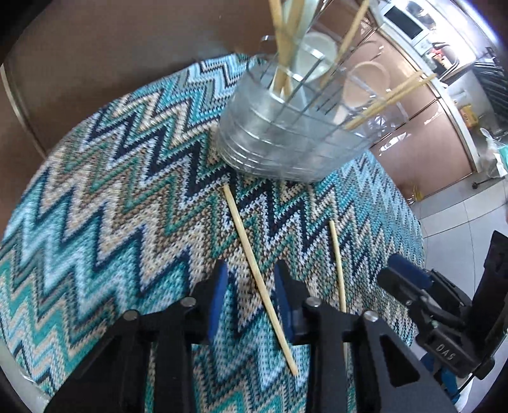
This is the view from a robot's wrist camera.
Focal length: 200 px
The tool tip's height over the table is 2.8 centimeters.
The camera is 15.1 centimeters above the table.
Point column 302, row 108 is 9.3 centimeters above the table.
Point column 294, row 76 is 10.8 centimeters above the table.
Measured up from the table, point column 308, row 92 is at 10.4 centimeters.
